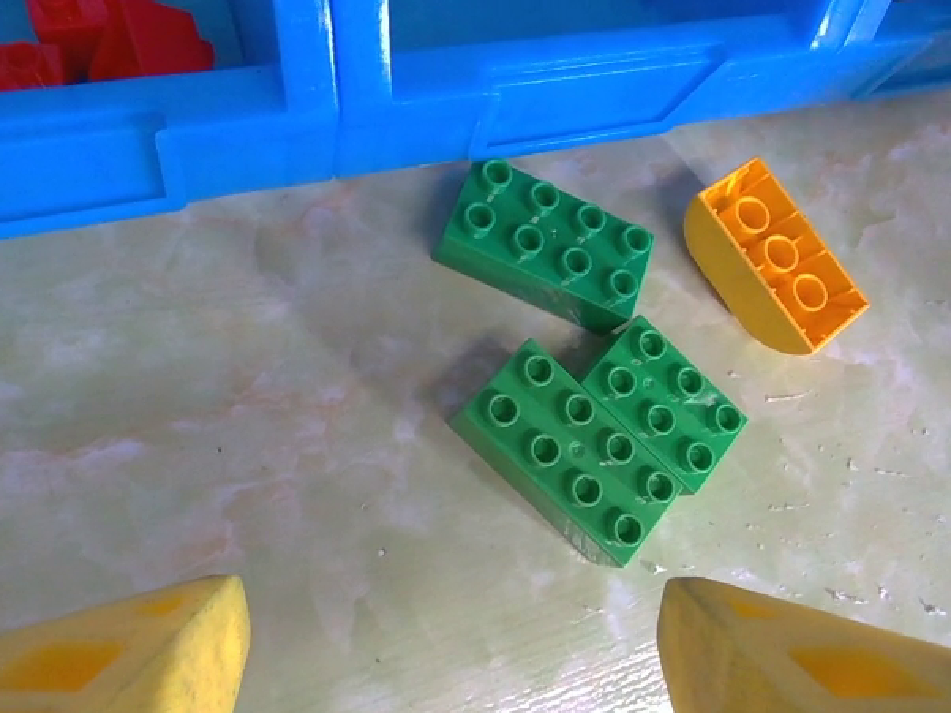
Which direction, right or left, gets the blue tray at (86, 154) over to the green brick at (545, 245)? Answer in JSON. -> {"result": "right"}
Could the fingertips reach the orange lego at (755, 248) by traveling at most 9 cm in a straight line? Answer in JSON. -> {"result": false}
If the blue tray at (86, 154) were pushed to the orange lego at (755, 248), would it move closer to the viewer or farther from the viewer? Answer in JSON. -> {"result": "farther"}
